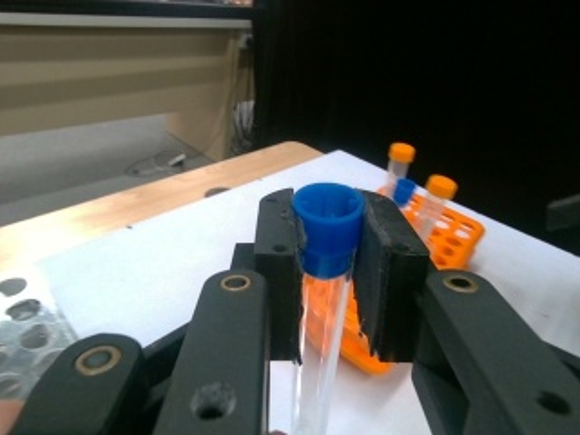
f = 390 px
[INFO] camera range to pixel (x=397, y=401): 11.6 inches.
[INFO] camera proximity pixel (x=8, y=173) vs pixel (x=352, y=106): Pixel (x=352, y=106).
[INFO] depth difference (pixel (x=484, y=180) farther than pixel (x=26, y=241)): 28.4 inches.
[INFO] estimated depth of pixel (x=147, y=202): 19.9 inches.
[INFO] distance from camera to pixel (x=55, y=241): 16.3 inches.
